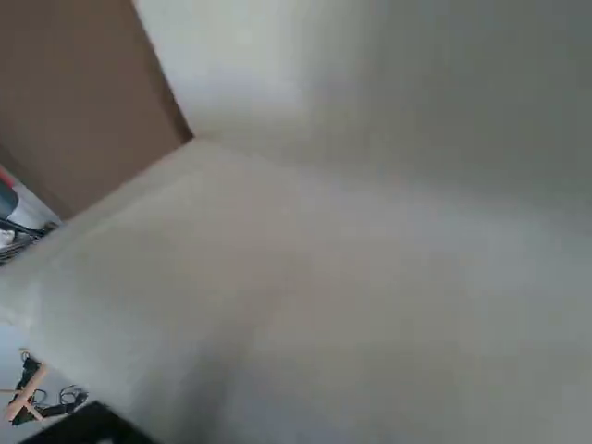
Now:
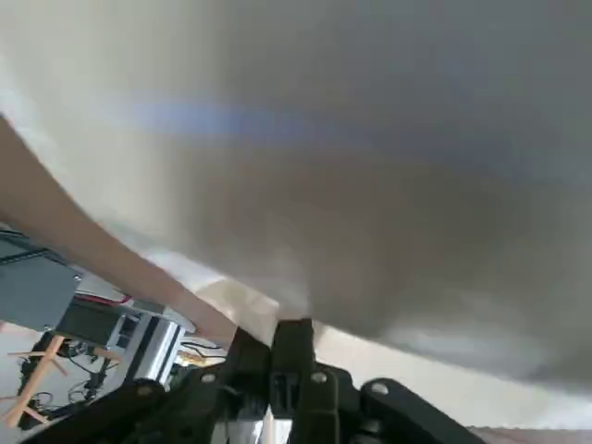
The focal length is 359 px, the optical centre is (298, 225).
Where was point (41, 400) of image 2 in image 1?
[35, 396]
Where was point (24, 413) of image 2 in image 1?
[23, 407]
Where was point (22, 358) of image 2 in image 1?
[27, 354]
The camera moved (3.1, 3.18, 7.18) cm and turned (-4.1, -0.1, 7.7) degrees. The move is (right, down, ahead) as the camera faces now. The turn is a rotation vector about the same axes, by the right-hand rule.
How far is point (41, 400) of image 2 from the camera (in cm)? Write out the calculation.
Same point in image 1: (35, 396)
Lens distortion: small
Corrected for the turn = (35, 396) rotated by (4.1, 0.1, -7.7) degrees = (68, 397)
Parallax in x = 68 − 41 = 27 px
Pixels from centre = 68 − 298 = -230 px
Depth = (focal length × move right − pixels from centre × move ahead) / parallax = (359 × 3.1 − (-230) × 7.18) / 27 = (1112.9 − (-1651.4)) / 27 = 2764.3 / 27 = 102.4 cm
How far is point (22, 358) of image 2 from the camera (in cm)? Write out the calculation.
Same point in image 1: (27, 354)
Lens distortion: small
Corrected for the turn = (27, 354) rotated by (4.1, 0.1, -7.7) degrees = (52, 359)
Parallax in x = 52 − 22 = 30 px
Pixels from centre = 52 − 298 = -246 px
Depth = (focal length × move right − pixels from centre × move ahead) / parallax = (359 × 3.1 − (-246) × 7.18) / 30 = (1112.9 − (-1766.28)) / 30 = 2879.18 / 30 = 96.0 cm
